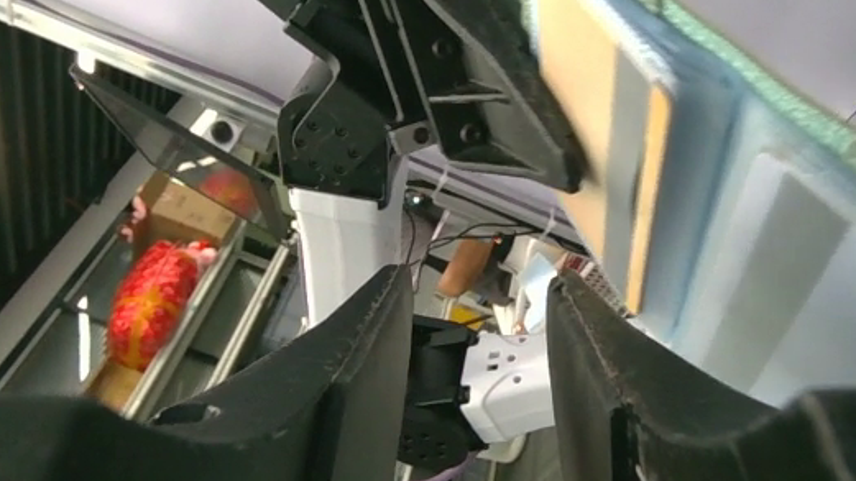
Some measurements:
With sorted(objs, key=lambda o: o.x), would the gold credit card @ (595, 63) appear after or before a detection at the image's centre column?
after
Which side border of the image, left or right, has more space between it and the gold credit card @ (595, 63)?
left
